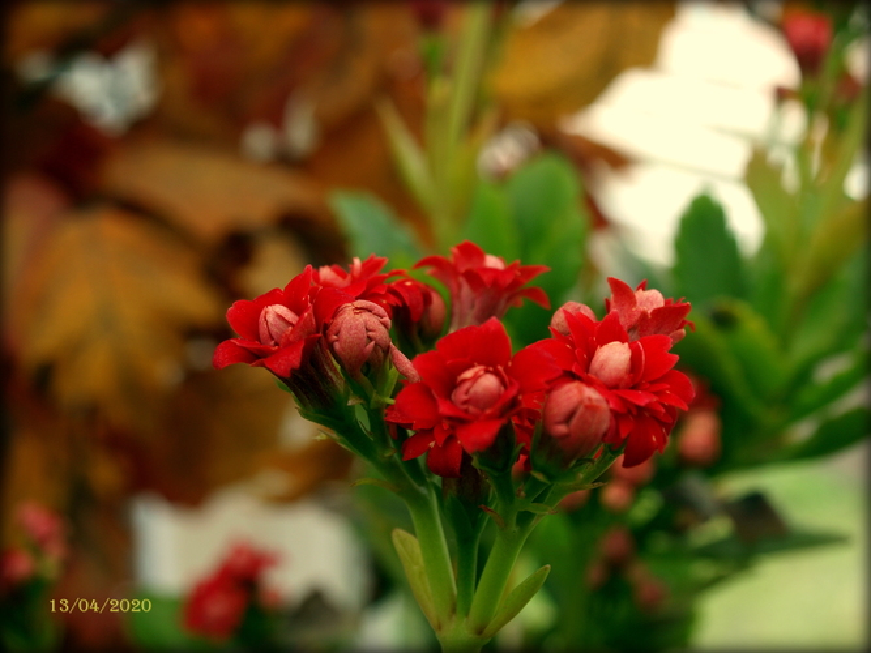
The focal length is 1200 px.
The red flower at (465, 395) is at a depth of 11.1 cm.
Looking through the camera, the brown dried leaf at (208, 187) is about 30.2 cm away.
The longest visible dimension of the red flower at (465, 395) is 1.6 cm.
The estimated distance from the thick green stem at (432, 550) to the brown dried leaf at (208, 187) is 19.8 cm.
